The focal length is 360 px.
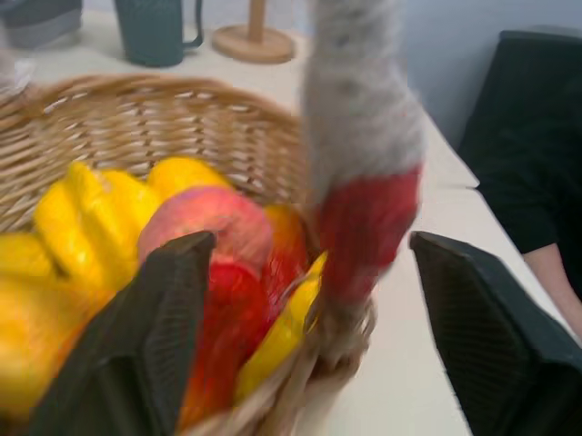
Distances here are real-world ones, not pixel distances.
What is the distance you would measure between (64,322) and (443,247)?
14.2cm

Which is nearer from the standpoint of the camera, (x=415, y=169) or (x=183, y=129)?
(x=415, y=169)

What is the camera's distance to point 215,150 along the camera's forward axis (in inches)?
9.24

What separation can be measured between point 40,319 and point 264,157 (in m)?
0.144

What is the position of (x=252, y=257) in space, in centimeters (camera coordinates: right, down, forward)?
(-1.6, 1.9, 16.9)

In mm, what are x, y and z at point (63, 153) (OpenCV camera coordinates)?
(-132, -38, 209)

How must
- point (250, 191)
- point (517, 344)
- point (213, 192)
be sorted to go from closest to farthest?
point (517, 344)
point (213, 192)
point (250, 191)

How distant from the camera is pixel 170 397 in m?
0.068

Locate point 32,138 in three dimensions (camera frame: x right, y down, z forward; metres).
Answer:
(-0.142, -0.044, 0.198)

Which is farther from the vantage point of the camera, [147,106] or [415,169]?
[147,106]

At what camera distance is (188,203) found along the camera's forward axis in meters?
0.166

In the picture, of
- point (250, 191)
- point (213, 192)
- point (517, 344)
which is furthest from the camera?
point (250, 191)

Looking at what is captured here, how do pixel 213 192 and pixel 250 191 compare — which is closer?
pixel 213 192

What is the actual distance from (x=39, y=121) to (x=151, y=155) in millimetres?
62

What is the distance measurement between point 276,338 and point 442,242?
0.079 meters

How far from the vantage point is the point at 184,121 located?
22.8 cm

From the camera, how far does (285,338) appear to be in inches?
5.40

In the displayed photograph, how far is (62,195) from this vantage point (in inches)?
7.49

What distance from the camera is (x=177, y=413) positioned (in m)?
0.072

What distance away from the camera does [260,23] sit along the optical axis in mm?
503

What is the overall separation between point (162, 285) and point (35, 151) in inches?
7.26

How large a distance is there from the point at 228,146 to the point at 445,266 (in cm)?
17.9

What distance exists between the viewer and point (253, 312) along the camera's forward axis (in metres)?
0.152
